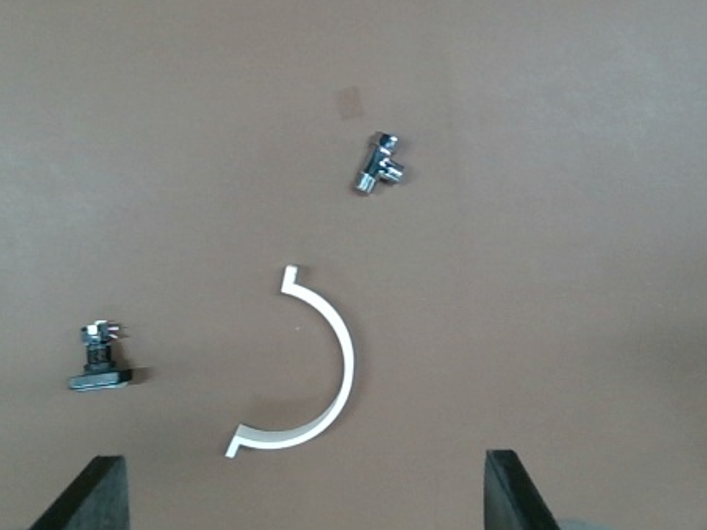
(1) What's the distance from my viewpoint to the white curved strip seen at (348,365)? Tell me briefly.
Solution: Somewhere near 23 inches.
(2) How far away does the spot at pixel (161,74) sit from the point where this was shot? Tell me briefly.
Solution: It's roughly 23 inches from the lens.
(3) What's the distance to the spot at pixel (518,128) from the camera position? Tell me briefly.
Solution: 23 inches from the camera.
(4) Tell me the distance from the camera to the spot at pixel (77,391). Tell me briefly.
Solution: 24 inches from the camera.
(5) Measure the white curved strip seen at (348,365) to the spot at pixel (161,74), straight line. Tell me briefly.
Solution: About 13 inches.
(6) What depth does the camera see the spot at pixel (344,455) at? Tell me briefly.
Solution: About 24 inches.
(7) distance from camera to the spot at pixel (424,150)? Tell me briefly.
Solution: The spot at pixel (424,150) sits about 23 inches away.
